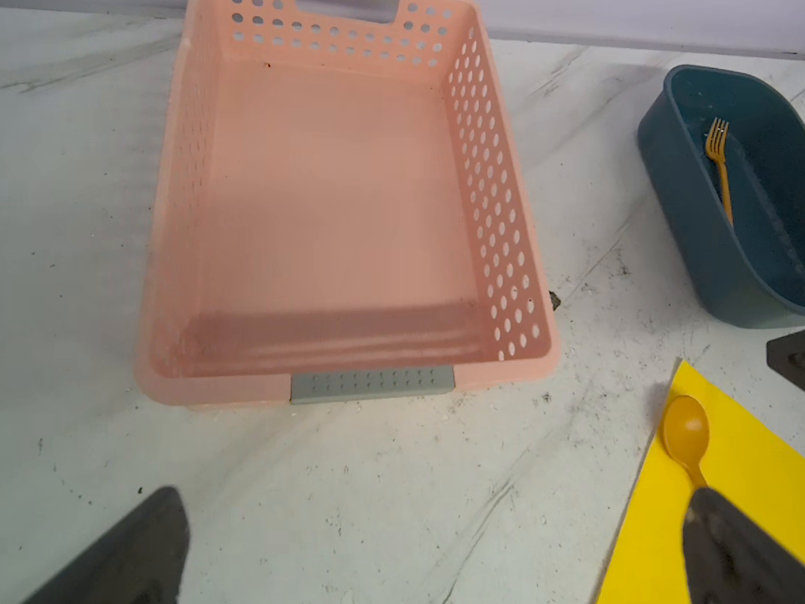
If the camera wanted to lean toward the orange spoon @ [685, 418], which way would it lean, right or left?
right
Which side edge of the image, left or right, would the orange spoon @ [685, 418] reach if pushed sideways along the longest route out?
left
